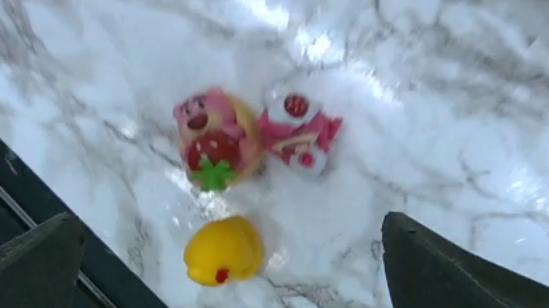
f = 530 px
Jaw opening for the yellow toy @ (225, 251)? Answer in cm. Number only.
3.4

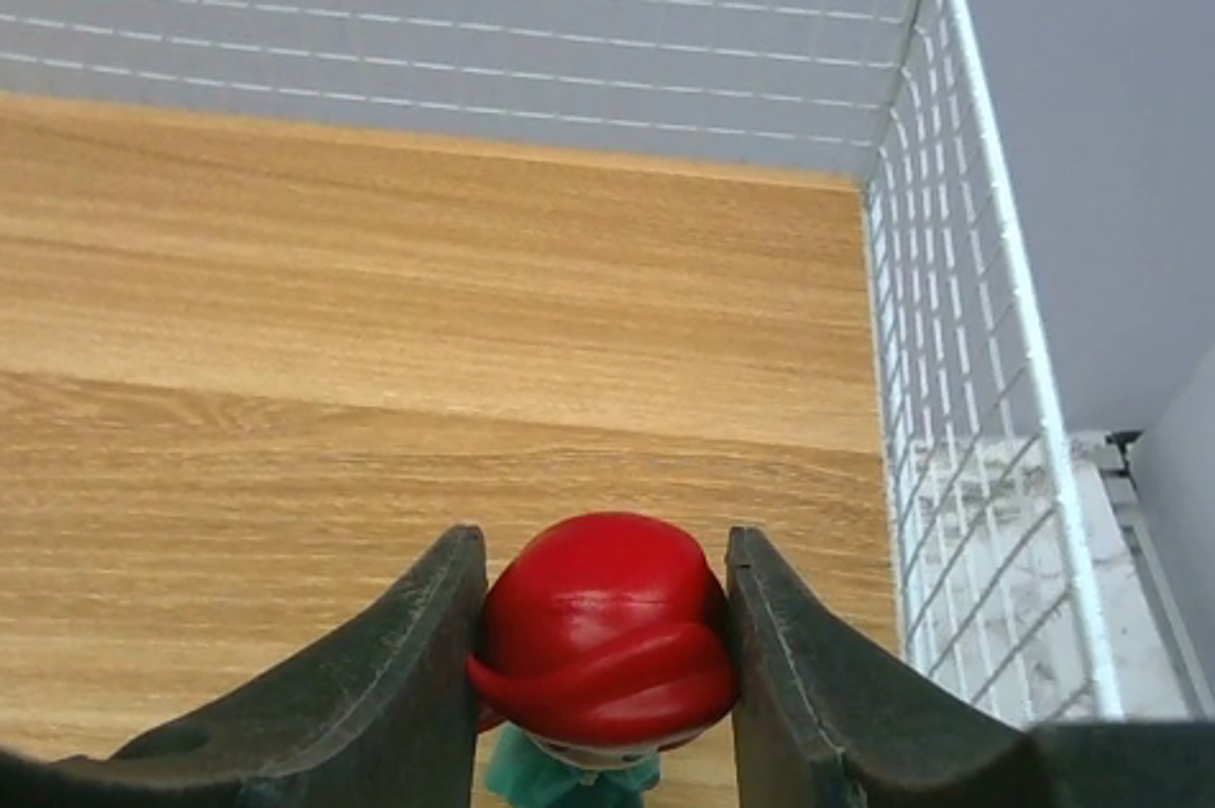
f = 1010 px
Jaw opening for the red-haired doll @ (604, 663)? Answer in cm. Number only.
3.2

